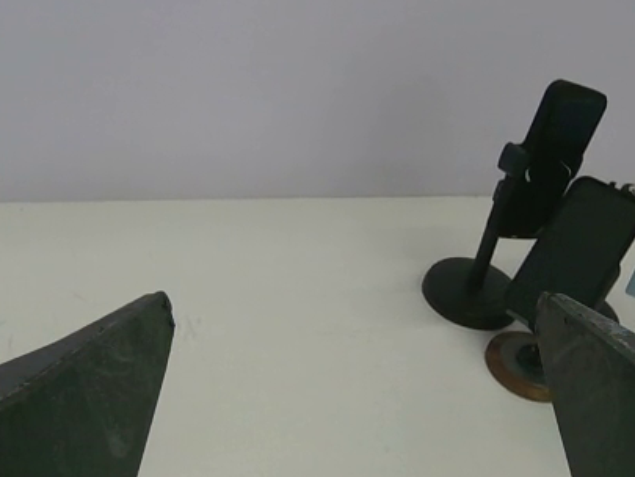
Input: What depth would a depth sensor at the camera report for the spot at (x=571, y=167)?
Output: In camera coordinates, the spot at (x=571, y=167) has a depth of 55.2 cm.
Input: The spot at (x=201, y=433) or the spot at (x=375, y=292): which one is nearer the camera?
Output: Depth-wise, of the spot at (x=201, y=433) and the spot at (x=375, y=292), the nearer is the spot at (x=201, y=433).
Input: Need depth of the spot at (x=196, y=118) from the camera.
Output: The distance from the camera to the spot at (x=196, y=118) is 73.8 cm.
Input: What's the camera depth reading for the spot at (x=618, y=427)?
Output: The spot at (x=618, y=427) lies at roughly 10.0 cm from the camera.
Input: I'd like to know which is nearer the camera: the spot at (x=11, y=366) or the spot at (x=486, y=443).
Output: The nearer to the camera, of the spot at (x=11, y=366) and the spot at (x=486, y=443), is the spot at (x=11, y=366).
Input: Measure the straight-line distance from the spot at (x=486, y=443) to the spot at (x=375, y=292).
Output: The spot at (x=375, y=292) lies at a distance from the spot at (x=486, y=443) of about 21.2 cm.
